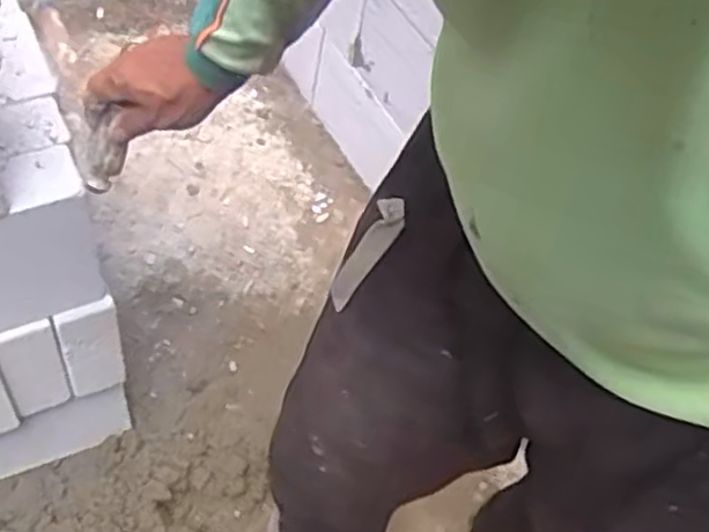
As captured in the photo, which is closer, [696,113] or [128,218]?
[696,113]

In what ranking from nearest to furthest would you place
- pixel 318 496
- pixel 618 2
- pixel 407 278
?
pixel 618 2
pixel 407 278
pixel 318 496

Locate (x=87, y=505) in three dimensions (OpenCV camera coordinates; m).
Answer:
(-0.367, 0.328, 1.092)

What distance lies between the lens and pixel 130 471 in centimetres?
115.3

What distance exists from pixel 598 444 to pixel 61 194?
1.790 ft

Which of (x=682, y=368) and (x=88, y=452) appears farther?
(x=88, y=452)

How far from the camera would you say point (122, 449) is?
1.188m

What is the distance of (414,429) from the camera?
24.98 inches

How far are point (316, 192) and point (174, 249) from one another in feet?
0.944

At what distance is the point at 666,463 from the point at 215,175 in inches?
46.44

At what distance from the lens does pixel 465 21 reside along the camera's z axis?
307 mm

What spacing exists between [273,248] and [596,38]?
122.5 cm

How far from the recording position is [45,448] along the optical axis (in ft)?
3.666

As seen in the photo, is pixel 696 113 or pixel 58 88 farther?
pixel 58 88

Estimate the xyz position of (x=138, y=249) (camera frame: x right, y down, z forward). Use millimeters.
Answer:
(-386, -30, 1415)

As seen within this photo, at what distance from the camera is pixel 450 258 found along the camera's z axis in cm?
50.4

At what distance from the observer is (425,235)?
523 millimetres

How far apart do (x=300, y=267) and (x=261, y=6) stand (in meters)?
0.868

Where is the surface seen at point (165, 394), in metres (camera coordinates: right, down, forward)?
(-0.302, 0.205, 1.277)

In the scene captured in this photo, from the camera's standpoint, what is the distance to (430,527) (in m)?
1.194

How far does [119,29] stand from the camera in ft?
5.767

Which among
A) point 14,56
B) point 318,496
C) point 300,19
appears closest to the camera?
point 300,19

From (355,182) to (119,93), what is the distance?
0.897m
